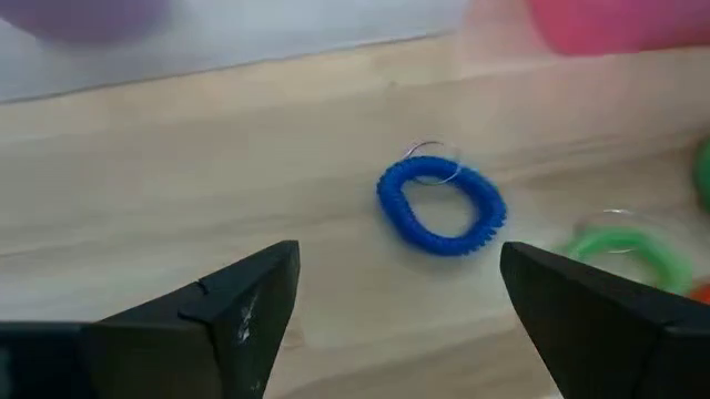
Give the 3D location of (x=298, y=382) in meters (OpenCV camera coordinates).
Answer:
(-0.029, 0.088, 0.175)

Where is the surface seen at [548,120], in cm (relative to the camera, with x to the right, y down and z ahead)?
(11.5, -5.0, 21.5)

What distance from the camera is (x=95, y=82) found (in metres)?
0.187

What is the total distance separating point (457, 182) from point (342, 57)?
0.318 ft

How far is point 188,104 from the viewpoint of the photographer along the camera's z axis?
0.624 feet

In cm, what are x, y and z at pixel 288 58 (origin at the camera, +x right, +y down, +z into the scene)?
(-3.9, -8.2, 20.2)

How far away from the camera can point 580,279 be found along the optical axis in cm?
7.3

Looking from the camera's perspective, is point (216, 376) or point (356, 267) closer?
point (216, 376)

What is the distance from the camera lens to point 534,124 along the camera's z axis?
21.3 cm

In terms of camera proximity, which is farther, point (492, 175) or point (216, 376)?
point (492, 175)

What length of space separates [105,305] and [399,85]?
189mm

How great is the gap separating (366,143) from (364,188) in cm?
2.6

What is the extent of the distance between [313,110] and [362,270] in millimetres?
91

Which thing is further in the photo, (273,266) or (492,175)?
(492,175)

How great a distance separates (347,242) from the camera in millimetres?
190

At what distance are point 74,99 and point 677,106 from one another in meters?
0.353

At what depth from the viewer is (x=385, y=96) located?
20.5 cm

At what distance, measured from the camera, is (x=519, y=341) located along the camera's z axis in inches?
7.54

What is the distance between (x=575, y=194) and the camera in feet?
0.683

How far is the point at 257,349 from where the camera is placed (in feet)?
0.267

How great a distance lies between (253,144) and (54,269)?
0.366 ft
